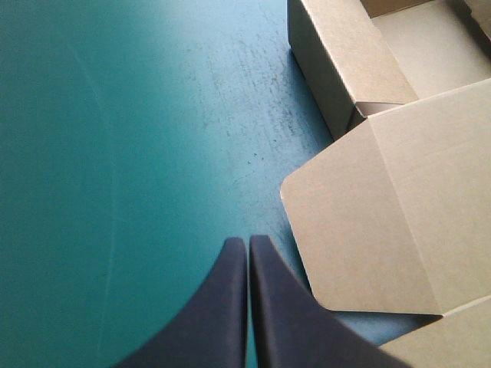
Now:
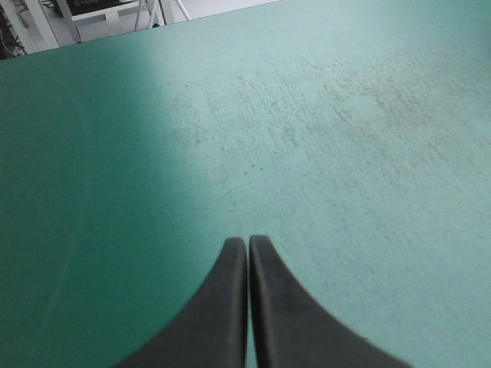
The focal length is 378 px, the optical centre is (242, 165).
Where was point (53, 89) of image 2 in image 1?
[56, 48]
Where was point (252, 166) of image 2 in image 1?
[255, 155]
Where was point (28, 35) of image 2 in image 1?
out of view
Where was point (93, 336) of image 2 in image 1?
[143, 307]
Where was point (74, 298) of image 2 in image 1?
[124, 277]
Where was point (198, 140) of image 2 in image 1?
[205, 123]
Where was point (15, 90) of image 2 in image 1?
[18, 48]
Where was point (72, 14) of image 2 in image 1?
out of view
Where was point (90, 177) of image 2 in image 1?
[114, 162]
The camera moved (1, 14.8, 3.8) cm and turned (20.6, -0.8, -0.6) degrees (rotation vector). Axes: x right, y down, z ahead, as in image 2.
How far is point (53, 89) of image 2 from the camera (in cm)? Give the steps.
Same point in image 1: (56, 48)
Lens distortion: small
Corrected for the turn = (56, 48) rotated by (-20.6, 0.8, 0.6) degrees = (71, 186)
Disparity in y = 186 - 89 = 97 px
Pixels from centre = 186 - 165 = 21 px
Depth = (focal length * move down - pixels from centre * move ahead) / disparity = (378 * 14.8 - 21 * 3.8) / 97 = (5594.4 - 79.8) / 97 = 5514.6 / 97 = 56.9 cm
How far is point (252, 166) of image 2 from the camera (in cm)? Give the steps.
Same point in image 1: (255, 155)
Lens distortion: small
Corrected for the turn = (255, 155) rotated by (-20.6, 0.8, 0.6) degrees = (261, 296)
Disparity in y = 296 - 166 = 130 px
Pixels from centre = 296 - 165 = 131 px
Depth = (focal length * move down - pixels from centre * move ahead) / disparity = (378 * 14.8 - 131 * 3.8) / 130 = (5594.4 - 497.8) / 130 = 5096.6 / 130 = 39.2 cm
